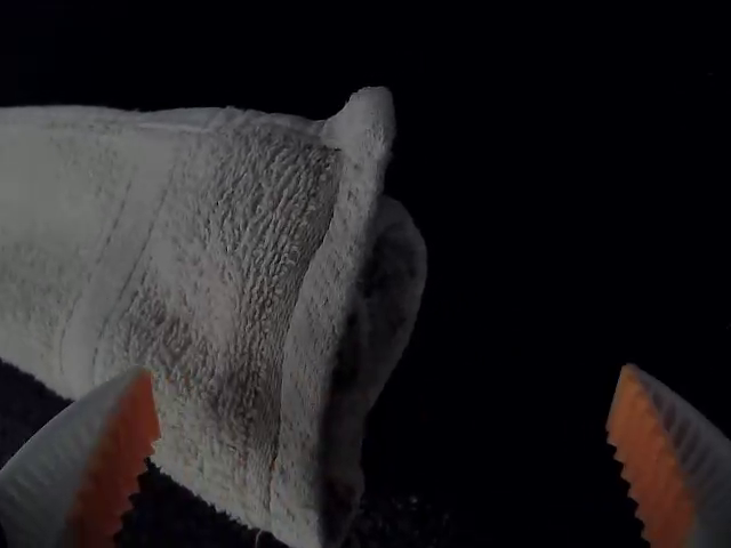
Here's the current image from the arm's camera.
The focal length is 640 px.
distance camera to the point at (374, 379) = 141 mm
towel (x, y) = (216, 263)
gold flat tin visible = 0
